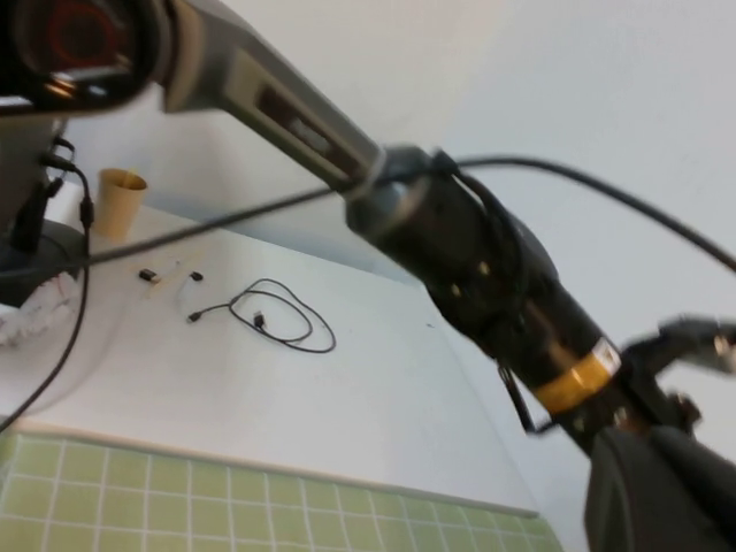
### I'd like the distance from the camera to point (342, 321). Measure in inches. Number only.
45.6

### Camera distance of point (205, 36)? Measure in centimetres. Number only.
30.2

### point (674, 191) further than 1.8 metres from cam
no

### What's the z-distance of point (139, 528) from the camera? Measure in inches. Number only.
24.9

